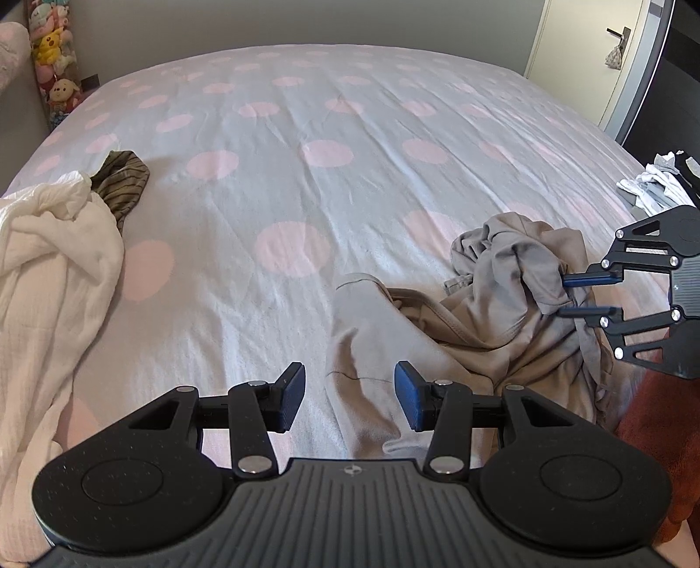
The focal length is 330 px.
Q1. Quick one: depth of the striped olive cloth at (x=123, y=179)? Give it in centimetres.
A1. 32.2 centimetres

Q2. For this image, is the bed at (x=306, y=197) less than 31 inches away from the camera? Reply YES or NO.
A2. YES

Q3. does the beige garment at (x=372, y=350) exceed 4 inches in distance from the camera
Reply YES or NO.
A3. YES

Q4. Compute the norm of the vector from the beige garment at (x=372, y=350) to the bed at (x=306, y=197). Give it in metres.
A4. 0.204 metres

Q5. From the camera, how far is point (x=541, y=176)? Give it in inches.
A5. 18.1 inches

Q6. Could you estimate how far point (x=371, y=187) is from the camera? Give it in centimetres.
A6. 37.2 centimetres

